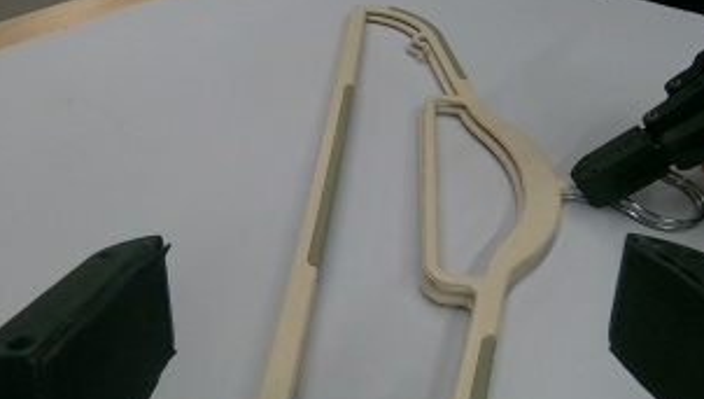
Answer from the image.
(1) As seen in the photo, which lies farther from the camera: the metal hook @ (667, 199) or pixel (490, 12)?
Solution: Pixel (490, 12)
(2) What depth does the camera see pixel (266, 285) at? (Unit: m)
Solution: 0.220 metres
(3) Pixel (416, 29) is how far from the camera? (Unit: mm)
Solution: 406 millimetres
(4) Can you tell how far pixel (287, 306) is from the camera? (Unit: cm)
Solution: 20.6 centimetres
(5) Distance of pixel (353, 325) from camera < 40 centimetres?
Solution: Yes
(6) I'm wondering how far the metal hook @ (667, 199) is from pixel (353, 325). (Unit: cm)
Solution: 19.0 centimetres
